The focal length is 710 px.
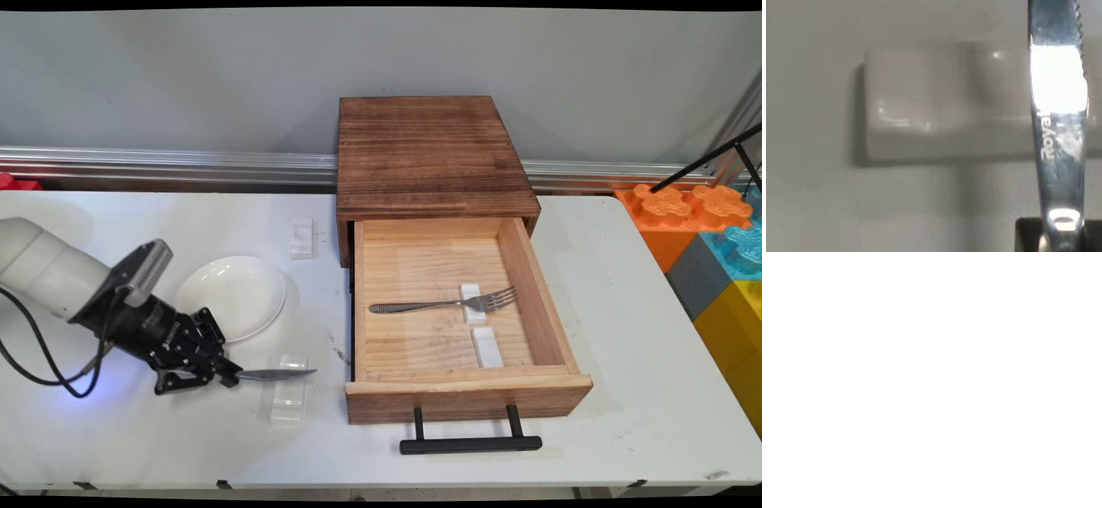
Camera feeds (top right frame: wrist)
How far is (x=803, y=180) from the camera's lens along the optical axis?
0.255m

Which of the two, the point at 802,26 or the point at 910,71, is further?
the point at 802,26

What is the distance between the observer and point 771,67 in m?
0.274

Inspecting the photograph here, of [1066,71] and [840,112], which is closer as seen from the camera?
[1066,71]

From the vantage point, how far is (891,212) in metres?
0.252

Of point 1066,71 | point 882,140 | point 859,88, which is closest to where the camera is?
point 1066,71

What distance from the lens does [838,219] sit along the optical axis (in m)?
0.249

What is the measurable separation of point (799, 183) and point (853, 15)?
75 mm

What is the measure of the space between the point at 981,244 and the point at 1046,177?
77 millimetres

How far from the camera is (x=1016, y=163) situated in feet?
0.868

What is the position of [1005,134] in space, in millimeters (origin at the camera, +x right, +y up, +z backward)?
(25, -3, -252)

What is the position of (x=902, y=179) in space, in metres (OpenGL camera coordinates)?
(-0.012, -0.019, -0.258)

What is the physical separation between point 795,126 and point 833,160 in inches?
0.78

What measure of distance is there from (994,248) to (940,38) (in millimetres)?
89

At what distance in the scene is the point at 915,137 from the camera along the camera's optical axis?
24.8 centimetres

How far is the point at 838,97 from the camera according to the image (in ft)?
0.888

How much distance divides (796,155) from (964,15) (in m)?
0.090

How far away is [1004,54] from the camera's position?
26.1 centimetres

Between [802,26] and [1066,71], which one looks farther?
[802,26]

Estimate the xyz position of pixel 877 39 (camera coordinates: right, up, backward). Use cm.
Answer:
(-2.2, 3.5, -28.4)

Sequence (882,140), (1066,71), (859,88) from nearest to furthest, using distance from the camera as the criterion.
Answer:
(1066,71)
(882,140)
(859,88)

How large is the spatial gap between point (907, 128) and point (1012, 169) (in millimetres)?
45

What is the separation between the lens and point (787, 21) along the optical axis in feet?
0.929
